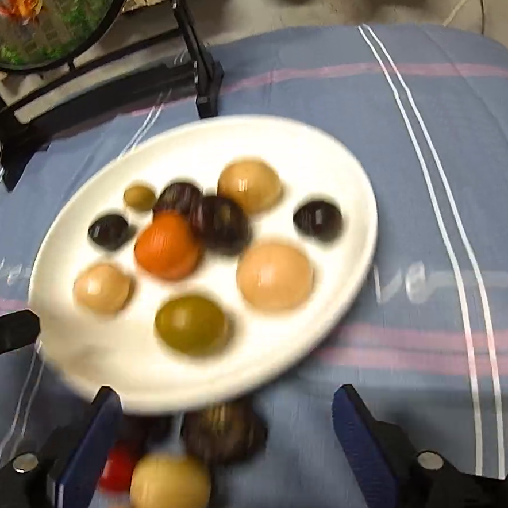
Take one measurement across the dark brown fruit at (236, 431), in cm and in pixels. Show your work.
Actual span ≈ 4.3 cm
Endpoints: (184, 446), (266, 423)
Span in the image = √((266 − 184)² + (446 − 423)²) = 85 px
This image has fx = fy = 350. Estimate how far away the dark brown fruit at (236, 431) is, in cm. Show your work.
Distance = focal length × actual span / span in the image = 350 × 4.3 / 85 = 17.7 cm
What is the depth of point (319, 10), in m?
0.726
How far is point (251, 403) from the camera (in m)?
0.184
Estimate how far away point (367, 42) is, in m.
0.355
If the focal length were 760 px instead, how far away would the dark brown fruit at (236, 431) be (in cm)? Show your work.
Distance = focal length × actual span / span in the image = 760 × 4.3 / 85 = 38.4 cm
